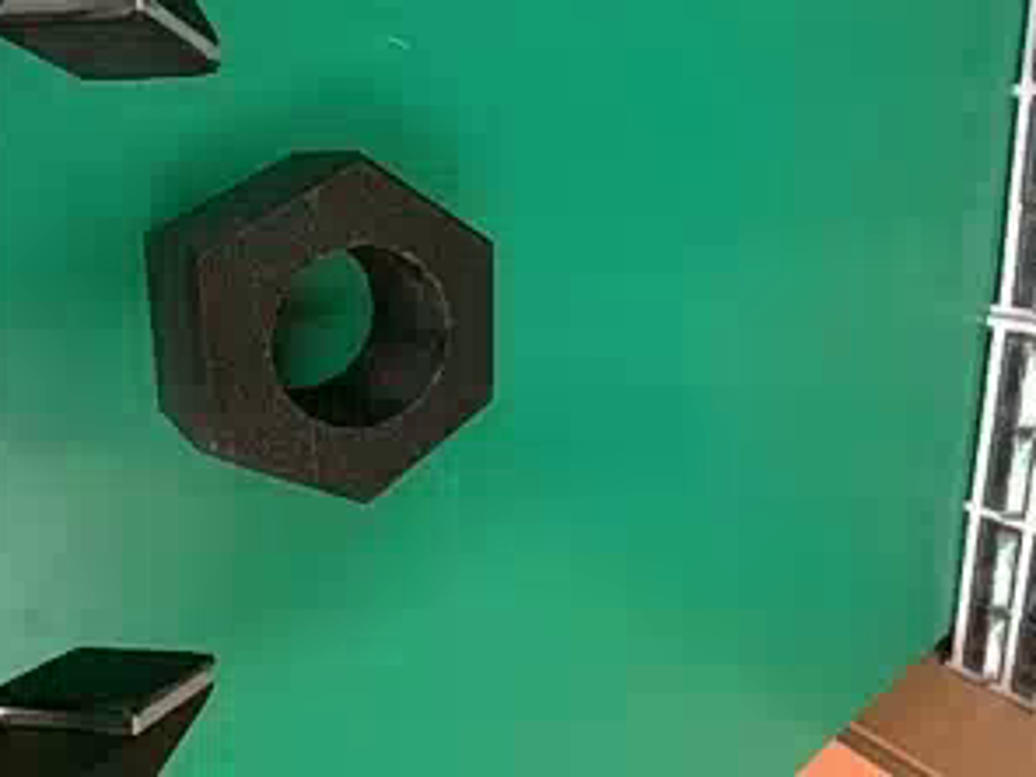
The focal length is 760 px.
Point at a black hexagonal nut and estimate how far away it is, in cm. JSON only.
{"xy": [218, 348], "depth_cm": 18.2}
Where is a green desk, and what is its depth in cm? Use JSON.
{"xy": [684, 372], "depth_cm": 37.0}
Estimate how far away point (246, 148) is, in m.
0.225
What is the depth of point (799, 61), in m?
0.382
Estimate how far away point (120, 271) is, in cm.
20.8
